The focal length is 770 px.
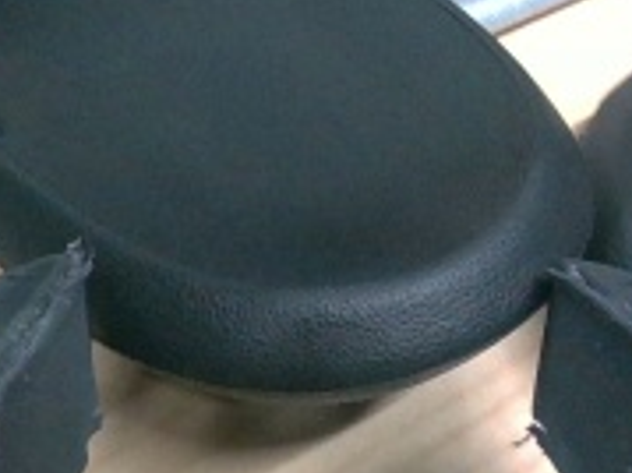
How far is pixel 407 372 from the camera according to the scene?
93mm

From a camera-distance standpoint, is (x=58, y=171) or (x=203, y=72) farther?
(x=203, y=72)

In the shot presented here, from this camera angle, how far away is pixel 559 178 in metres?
0.114

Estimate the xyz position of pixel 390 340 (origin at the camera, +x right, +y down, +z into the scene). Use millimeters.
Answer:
(9, 13, 92)

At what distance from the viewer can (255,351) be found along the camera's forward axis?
0.091 meters

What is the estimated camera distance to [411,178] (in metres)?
0.115

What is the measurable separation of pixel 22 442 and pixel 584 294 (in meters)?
0.062

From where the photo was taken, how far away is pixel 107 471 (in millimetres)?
120

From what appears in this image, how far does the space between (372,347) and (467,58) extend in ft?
0.249

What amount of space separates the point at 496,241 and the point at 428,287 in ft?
0.040

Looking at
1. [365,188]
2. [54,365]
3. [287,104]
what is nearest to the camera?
[54,365]

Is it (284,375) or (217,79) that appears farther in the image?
(217,79)

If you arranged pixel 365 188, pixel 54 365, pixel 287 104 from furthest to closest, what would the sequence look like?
pixel 287 104, pixel 365 188, pixel 54 365

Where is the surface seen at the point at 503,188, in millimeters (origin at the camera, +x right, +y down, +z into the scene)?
(25, -6, 109)

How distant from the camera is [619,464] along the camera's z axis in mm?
82

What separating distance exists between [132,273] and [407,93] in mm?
66

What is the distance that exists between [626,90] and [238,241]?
9.1 cm

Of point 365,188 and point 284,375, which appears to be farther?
point 365,188

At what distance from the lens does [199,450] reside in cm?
12.4

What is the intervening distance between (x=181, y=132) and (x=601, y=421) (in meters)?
0.077

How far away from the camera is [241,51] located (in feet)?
0.493

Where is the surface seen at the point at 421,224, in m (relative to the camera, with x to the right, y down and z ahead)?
(0.014, -0.001, 0.104)

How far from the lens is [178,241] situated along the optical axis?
0.327ft
